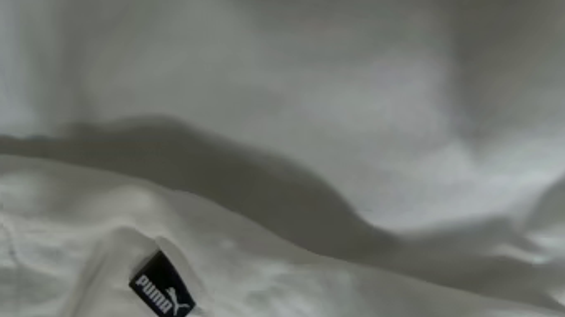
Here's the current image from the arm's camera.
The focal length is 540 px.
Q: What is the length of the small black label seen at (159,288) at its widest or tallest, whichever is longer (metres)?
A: 0.018
